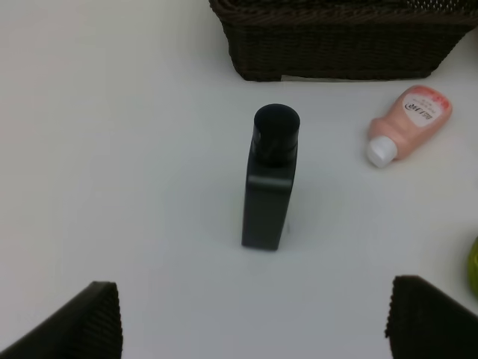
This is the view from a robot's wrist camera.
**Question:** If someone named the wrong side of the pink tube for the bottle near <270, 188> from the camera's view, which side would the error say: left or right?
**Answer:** right

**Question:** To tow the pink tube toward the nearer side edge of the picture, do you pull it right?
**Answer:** yes

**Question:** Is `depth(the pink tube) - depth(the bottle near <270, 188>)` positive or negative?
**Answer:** positive

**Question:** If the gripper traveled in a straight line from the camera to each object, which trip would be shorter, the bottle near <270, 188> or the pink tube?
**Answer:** the bottle

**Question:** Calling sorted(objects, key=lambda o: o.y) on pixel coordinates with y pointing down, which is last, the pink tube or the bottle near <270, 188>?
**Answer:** the bottle

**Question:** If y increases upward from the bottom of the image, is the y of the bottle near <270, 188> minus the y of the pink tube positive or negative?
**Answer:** negative

